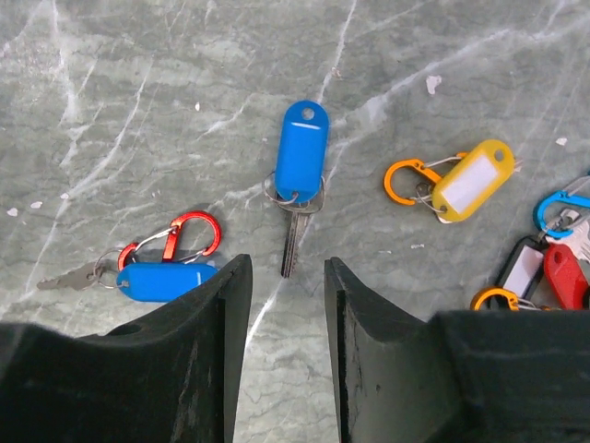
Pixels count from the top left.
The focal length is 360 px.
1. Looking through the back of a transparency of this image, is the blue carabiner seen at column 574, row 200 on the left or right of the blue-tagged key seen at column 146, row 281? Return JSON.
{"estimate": "left"}
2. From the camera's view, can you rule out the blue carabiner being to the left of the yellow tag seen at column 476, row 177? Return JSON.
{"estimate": "yes"}
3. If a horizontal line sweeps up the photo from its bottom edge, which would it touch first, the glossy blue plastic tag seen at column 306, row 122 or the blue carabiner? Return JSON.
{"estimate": "the blue carabiner"}
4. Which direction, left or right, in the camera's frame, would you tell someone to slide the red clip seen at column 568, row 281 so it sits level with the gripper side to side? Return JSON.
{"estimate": "left"}
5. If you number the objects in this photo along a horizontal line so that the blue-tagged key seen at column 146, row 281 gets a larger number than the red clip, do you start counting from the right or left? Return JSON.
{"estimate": "right"}
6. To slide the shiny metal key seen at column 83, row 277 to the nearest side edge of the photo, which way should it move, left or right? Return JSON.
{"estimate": "left"}
